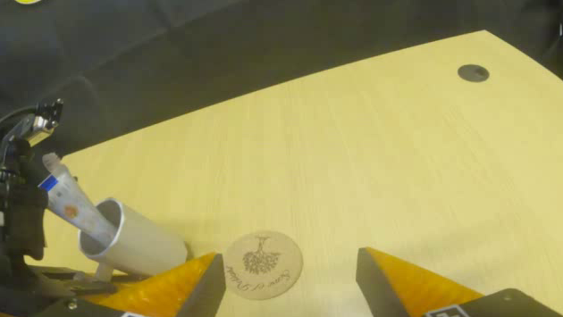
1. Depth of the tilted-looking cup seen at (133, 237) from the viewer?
24.6 centimetres
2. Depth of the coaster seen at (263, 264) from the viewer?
28.0 centimetres
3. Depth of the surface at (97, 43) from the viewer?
51.8 centimetres
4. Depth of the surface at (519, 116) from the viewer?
28.3 centimetres
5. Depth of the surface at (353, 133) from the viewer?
38.0 centimetres
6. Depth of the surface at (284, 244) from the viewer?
29.1 centimetres
